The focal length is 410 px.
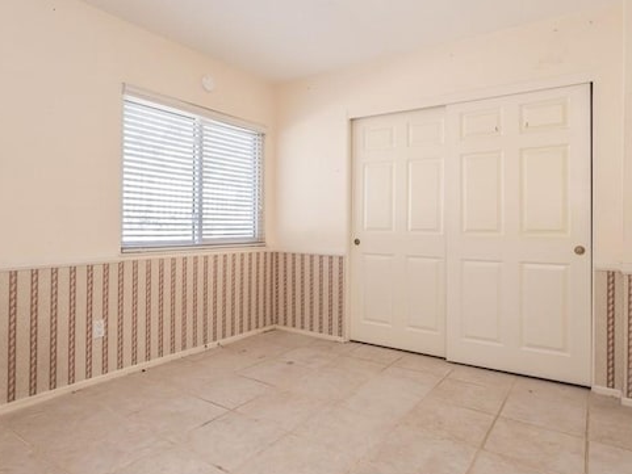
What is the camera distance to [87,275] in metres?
2.81

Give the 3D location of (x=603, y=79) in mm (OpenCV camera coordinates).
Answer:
(1939, -1067, 2785)

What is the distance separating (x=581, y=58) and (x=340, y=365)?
2827 mm

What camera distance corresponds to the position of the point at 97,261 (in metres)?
2.87

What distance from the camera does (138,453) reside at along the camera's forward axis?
78.1 inches

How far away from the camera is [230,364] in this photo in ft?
10.8

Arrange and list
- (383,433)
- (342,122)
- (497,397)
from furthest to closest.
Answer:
(342,122), (497,397), (383,433)

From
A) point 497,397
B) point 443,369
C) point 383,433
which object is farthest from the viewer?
point 443,369

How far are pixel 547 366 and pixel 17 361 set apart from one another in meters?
3.53

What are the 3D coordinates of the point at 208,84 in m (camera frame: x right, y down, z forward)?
(-0.97, -1.36, 3.61)

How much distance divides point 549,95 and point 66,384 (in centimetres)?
391

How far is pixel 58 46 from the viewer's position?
8.57ft

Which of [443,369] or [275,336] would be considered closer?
[443,369]

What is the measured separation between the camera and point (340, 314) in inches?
157

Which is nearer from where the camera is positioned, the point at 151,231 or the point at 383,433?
the point at 383,433

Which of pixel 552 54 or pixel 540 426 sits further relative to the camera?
pixel 552 54

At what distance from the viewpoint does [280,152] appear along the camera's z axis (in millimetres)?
4397

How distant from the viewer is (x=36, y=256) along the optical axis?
254 cm

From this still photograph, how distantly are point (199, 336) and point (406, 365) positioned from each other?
1.79 meters

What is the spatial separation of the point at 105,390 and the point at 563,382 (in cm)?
317

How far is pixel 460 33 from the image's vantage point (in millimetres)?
3194

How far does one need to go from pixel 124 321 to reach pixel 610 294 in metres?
3.42

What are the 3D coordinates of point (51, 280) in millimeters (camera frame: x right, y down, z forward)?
(-1705, 278, 2616)
